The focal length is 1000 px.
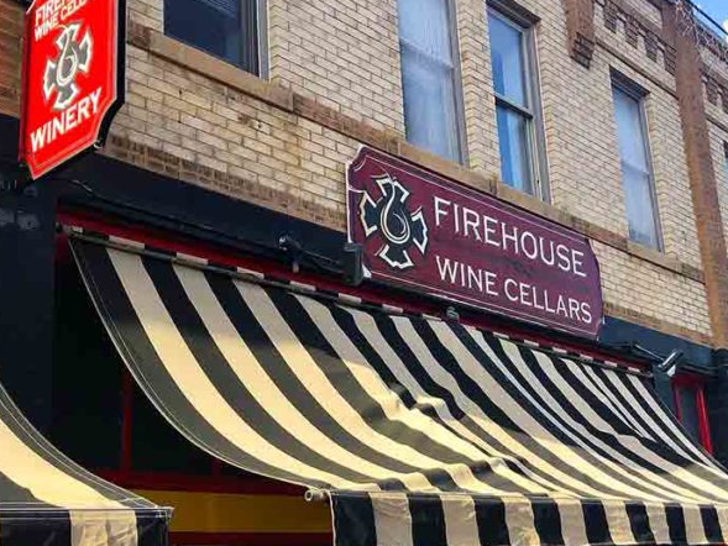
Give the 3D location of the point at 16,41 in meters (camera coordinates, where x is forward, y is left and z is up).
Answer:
(5.46, 1.82, 1.22)

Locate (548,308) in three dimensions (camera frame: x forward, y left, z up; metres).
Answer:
(8.58, -1.59, -0.30)

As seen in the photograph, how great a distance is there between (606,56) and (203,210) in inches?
246

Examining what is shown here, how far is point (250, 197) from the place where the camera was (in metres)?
6.54

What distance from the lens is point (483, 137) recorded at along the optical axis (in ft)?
28.6

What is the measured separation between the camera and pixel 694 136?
11.8 meters

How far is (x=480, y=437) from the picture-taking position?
5869 millimetres

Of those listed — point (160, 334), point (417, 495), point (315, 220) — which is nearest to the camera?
point (417, 495)

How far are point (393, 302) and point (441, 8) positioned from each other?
323cm

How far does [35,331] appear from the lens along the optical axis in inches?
197

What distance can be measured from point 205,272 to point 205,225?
0.94 feet

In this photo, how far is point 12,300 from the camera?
4963 mm

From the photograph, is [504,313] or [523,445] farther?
[504,313]

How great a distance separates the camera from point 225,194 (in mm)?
6364

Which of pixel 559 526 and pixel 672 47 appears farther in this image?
pixel 672 47

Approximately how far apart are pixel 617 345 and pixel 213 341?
4.92 meters

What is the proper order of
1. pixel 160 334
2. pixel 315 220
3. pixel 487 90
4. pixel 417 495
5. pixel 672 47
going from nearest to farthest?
pixel 417 495 → pixel 160 334 → pixel 315 220 → pixel 487 90 → pixel 672 47

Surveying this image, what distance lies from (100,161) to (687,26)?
29.4 feet

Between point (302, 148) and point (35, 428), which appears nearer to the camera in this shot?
point (35, 428)

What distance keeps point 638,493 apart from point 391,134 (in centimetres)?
336

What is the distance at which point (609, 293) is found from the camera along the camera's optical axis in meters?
9.53

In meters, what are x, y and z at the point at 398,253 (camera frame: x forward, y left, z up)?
(7.33, -0.26, 0.14)

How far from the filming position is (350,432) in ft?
17.2
